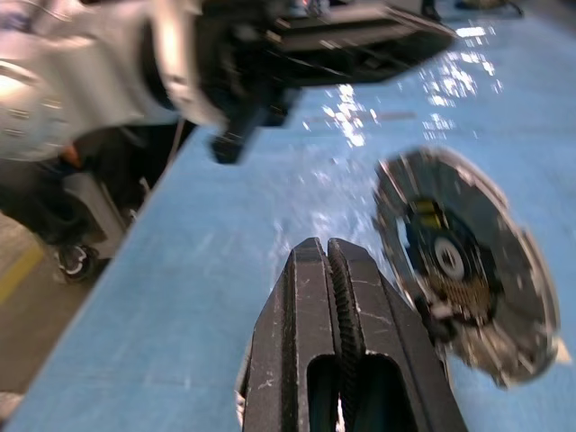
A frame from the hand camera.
From where this photo was taken, how far away is the point at 346,148? 358 millimeters
From where this photo was taken, how far away is the point at 54,145? 174 millimeters
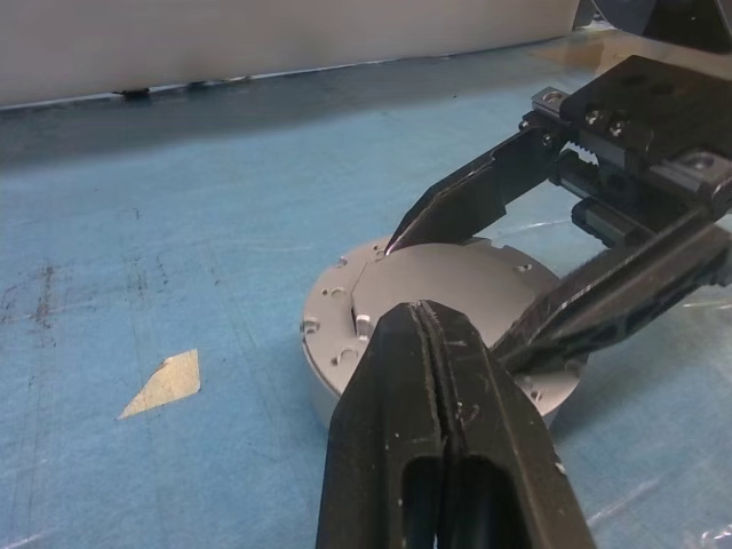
From where this photo was taken, how far away is the point at 118,404? 167 millimeters
From where this photo was taken, how far away is the point at 651,286? 112 millimeters
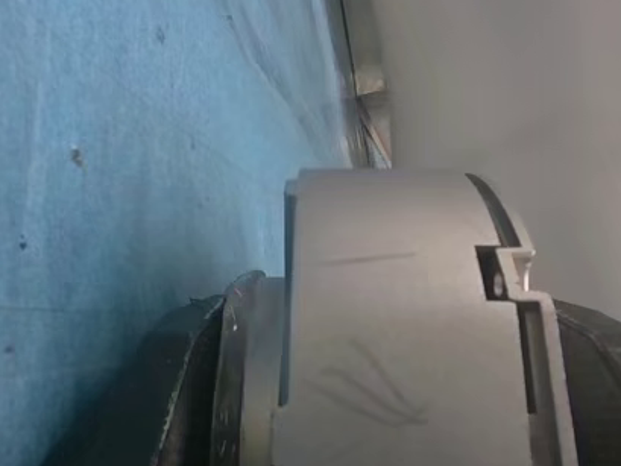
From where this photo was taken, how far away is the point at 56,302? 75 millimeters
From where this photo was taken, how far away is the point at 374,378? 65 millimeters
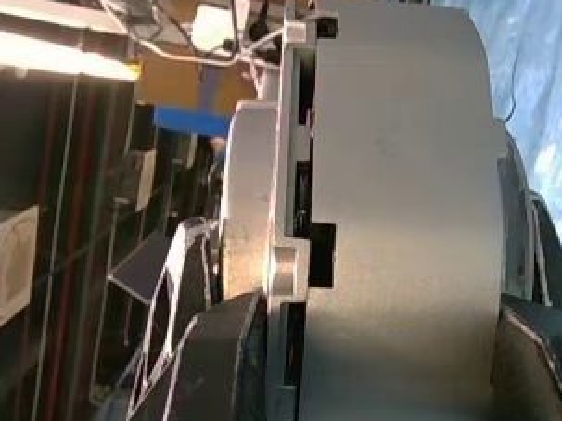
From where this photo was taken, how far away is the point at 318,245? 89 millimeters
From where this photo was taken, how far away is the point at 340,251? 86 millimeters
